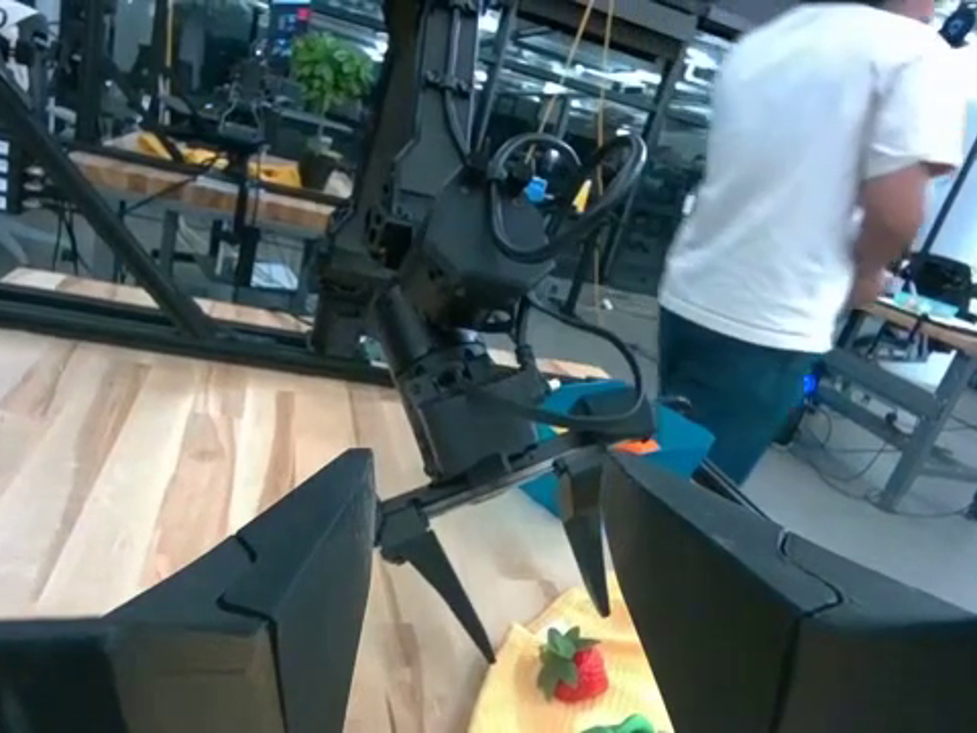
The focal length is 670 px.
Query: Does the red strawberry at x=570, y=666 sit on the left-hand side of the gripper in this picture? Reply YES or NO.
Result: NO.
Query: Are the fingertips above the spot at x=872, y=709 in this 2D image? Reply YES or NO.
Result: YES.
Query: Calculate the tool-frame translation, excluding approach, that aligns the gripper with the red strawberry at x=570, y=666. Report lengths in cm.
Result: Move the gripper 5.6 centimeters right and 21.2 centimeters down.
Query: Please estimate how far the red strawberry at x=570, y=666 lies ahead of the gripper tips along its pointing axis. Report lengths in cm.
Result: That'd be 17.0 centimeters.
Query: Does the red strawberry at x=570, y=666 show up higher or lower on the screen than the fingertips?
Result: The red strawberry at x=570, y=666 is lower in the shot.
